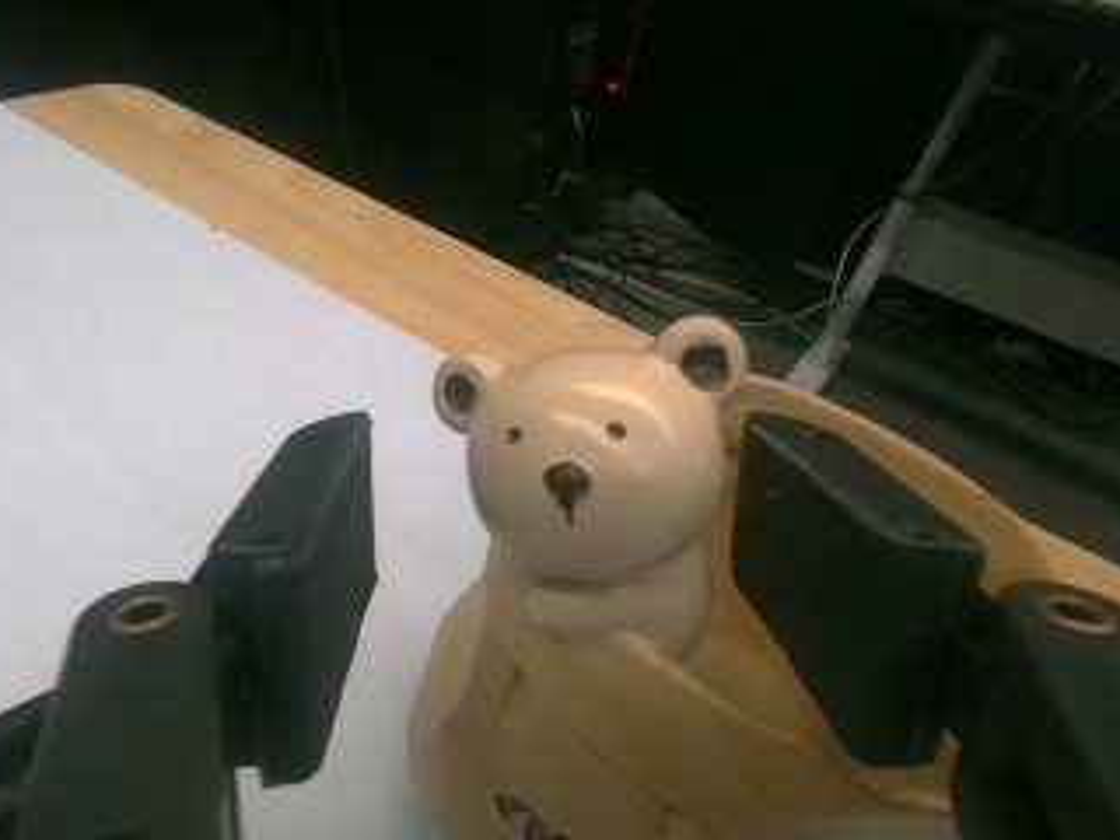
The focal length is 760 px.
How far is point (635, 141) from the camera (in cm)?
182.0
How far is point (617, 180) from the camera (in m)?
1.894
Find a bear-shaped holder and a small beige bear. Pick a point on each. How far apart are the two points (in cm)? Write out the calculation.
Bear-shaped holder: at (617, 722), depth ≈ 7.6 cm
Small beige bear: at (589, 425), depth ≈ 6.6 cm
Gap in the image plane ≈ 3.0 cm
Depth gap = 7.6 - 6.6 = 1.0 cm
Straight-line distance = √(gap in the image plane² + depth gap²) = √(3.0² + 1.0²) = 3.2 cm
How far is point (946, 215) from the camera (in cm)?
133.2
